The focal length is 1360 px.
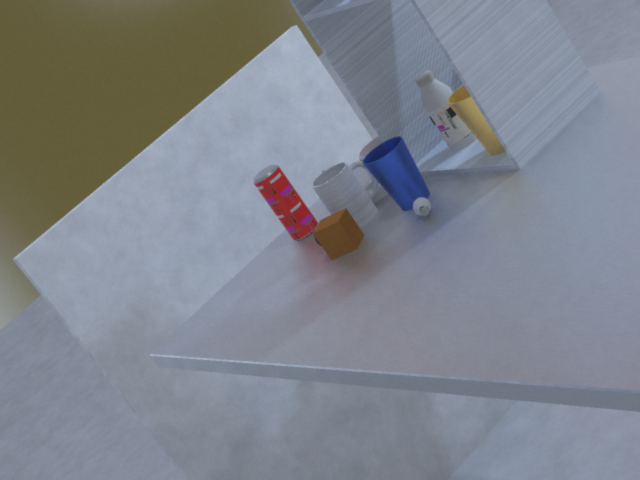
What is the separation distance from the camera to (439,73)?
2.347m

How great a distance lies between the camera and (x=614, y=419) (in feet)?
9.091

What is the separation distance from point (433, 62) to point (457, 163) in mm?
230

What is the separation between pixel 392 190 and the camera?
2.163 metres

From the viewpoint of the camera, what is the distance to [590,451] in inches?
107.28

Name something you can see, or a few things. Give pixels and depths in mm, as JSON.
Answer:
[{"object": "can", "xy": [285, 202], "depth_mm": 2344}, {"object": "mug", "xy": [346, 192], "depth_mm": 2223}]

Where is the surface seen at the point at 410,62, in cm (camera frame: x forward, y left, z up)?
(231.9, -15.4, 30.3)

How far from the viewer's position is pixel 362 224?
224.0cm

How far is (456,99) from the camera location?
2.143 meters

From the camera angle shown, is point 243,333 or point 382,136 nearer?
point 243,333

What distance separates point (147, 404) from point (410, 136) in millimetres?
742

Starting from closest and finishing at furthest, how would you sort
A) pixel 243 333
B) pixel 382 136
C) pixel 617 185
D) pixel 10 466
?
1. pixel 617 185
2. pixel 243 333
3. pixel 382 136
4. pixel 10 466

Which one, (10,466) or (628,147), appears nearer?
(628,147)

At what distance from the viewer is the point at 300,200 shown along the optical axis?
7.749 ft

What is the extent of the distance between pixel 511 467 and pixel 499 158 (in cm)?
96.2

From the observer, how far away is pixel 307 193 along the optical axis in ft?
9.186

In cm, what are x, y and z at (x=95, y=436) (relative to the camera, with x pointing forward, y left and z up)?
(449.6, 74.2, -65.0)

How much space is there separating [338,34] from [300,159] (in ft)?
1.884
